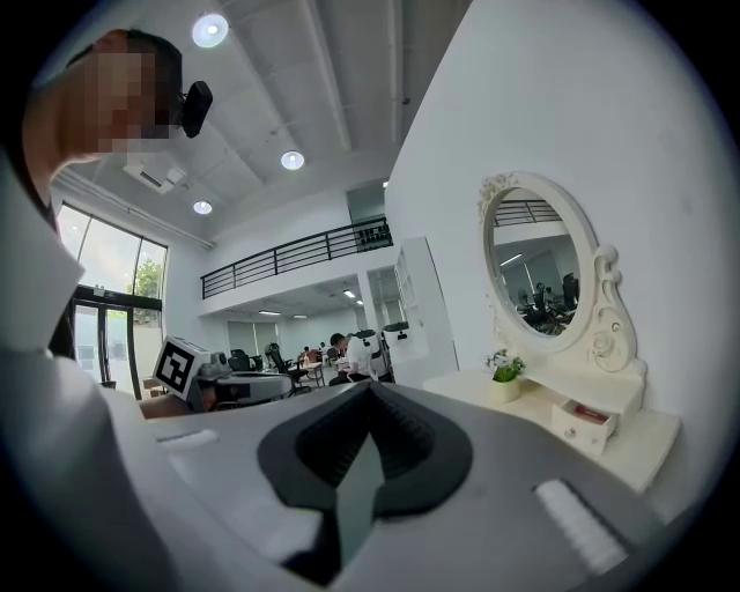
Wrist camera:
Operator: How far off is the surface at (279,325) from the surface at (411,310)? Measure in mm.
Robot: 5178 mm
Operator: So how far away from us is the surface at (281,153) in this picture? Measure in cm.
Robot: 352.4 cm
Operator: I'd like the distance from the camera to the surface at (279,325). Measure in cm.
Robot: 566.3 cm
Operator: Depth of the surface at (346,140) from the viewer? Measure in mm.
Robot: 3790 mm
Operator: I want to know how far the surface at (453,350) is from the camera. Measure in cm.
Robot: 151.0 cm
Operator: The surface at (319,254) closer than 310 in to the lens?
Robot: Yes
